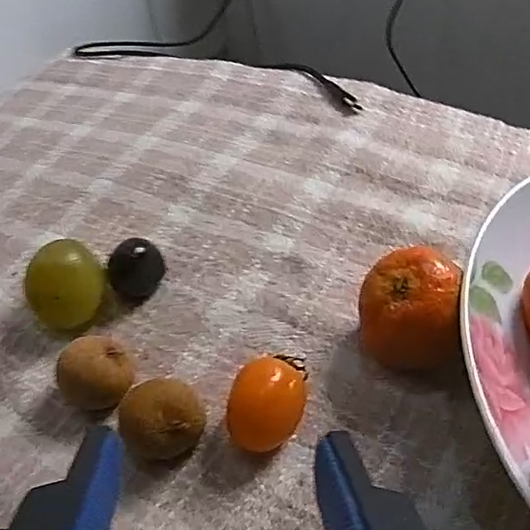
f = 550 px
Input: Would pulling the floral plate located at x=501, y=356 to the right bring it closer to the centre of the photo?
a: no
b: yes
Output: a: no
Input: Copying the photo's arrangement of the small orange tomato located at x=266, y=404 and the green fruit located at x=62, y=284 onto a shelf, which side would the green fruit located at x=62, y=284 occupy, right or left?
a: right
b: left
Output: b: left
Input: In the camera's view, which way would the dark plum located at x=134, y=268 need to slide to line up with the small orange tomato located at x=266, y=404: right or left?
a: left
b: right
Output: b: right
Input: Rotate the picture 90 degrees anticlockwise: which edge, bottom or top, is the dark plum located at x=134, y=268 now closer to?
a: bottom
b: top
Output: a: bottom
